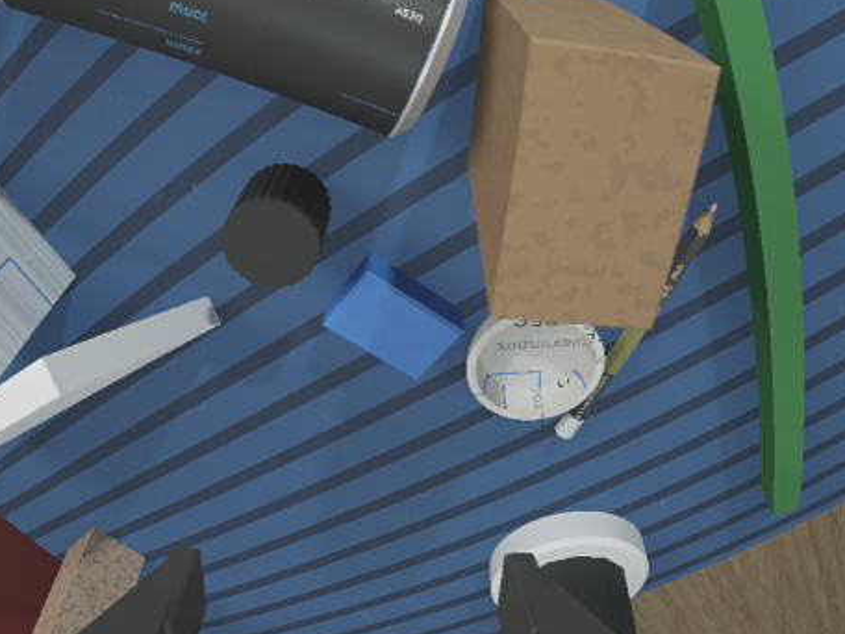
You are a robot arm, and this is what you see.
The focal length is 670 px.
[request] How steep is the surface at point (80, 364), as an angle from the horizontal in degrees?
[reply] 90
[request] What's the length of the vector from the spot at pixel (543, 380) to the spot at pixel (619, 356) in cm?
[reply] 3.4
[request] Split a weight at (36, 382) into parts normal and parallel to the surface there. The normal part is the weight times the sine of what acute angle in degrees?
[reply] 65
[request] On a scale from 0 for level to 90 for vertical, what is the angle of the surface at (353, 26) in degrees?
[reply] 11
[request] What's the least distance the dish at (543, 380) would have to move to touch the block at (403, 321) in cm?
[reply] 0.6
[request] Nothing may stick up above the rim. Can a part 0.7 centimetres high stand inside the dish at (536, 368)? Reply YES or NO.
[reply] YES
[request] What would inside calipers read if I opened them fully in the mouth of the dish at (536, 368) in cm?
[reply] 4.9
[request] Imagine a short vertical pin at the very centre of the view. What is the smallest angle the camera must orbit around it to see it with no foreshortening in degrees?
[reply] 55
